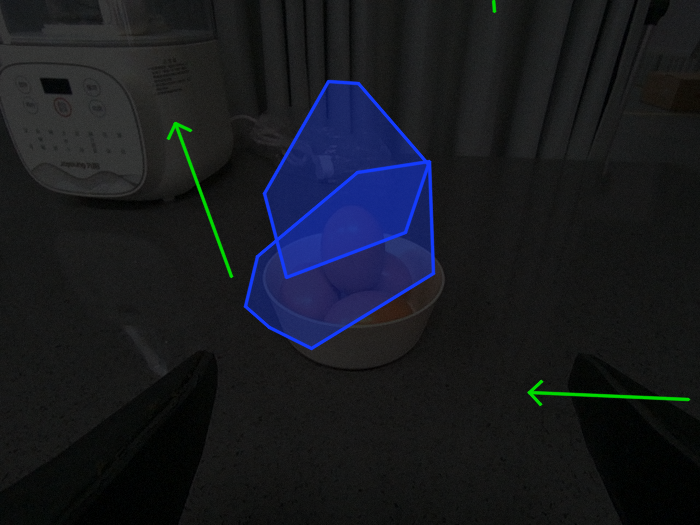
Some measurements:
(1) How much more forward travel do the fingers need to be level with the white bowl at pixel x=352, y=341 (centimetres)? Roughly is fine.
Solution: The white bowl at pixel x=352, y=341 is 12 centimeters ahead.
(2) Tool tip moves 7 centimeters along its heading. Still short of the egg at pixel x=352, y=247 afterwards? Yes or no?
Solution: yes
